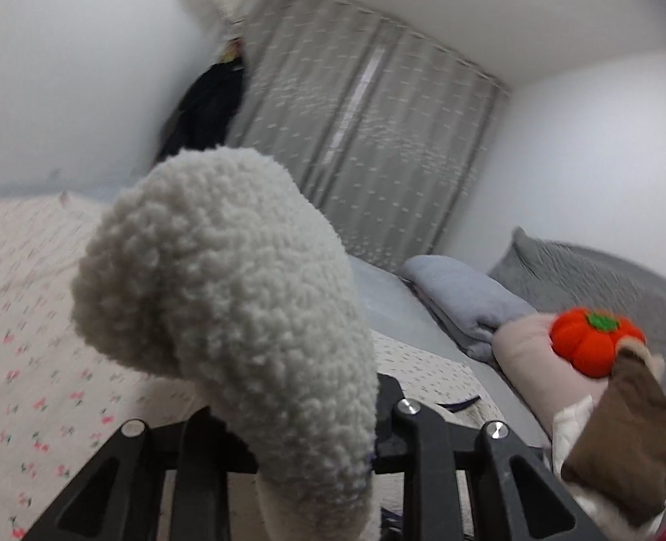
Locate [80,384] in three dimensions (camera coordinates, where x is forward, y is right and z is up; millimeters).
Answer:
(177, -216, -96)

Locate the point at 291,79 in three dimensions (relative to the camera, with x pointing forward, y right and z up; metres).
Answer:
(1.981, -0.296, 1.480)

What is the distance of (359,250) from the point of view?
2.424 meters

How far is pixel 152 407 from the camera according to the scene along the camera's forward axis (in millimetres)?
199

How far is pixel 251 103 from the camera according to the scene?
6.548 feet

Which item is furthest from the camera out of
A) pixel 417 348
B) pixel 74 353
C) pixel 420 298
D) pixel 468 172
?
pixel 468 172

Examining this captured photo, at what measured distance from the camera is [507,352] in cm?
80.7

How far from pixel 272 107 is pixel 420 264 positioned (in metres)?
1.604

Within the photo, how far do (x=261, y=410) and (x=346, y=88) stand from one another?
2.469m

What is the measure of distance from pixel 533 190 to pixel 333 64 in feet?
5.755

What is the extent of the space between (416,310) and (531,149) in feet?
5.743

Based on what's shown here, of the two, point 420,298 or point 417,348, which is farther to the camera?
point 420,298

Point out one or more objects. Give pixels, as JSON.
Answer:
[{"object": "floral sheet", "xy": [10, 333]}, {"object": "brown bag", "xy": [629, 450]}]

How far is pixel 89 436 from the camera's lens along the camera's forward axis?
0.459 ft

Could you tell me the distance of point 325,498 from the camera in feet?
0.213

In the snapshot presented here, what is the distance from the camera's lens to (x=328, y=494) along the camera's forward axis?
6.5 centimetres

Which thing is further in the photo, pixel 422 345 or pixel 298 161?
pixel 298 161

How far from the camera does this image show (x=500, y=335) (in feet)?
2.821
